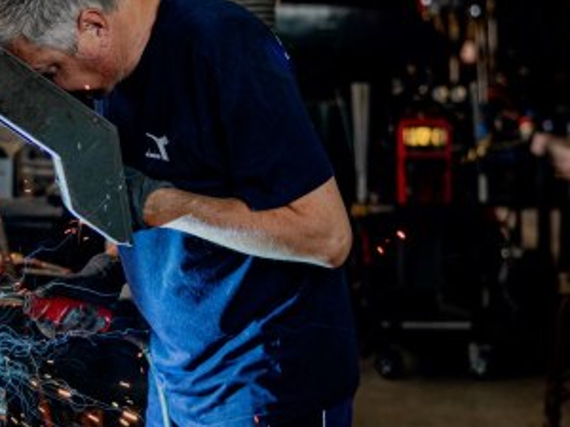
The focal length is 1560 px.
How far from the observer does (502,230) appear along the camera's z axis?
8.33 m

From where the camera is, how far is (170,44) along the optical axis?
8.57ft

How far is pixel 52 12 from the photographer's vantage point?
2.48m

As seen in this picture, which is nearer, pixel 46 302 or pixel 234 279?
pixel 234 279

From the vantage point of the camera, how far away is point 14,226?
13.9ft

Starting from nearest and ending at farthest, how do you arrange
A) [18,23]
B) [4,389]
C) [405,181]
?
[18,23] < [4,389] < [405,181]

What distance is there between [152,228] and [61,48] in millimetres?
340

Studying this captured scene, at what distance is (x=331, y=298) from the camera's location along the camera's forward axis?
2711mm

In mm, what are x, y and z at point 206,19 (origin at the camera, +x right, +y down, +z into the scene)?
(-131, -324, 2608)

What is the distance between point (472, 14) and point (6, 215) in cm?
1062

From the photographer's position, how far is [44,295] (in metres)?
3.35

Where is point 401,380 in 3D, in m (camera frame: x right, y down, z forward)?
(0.54, 0.78, 7.43)

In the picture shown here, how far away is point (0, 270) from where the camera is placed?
3.69m

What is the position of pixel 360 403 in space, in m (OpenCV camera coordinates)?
(0.33, 0.83, 6.94)

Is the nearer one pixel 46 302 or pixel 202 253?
pixel 202 253

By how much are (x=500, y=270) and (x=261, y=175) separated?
595 centimetres

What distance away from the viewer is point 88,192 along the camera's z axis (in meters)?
2.43

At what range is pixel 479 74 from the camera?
13.4m

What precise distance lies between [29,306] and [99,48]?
2.98 ft

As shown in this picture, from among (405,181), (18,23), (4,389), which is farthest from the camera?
(405,181)

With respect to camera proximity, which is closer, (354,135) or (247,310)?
(247,310)

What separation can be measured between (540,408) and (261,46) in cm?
459

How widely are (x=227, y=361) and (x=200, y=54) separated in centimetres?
53
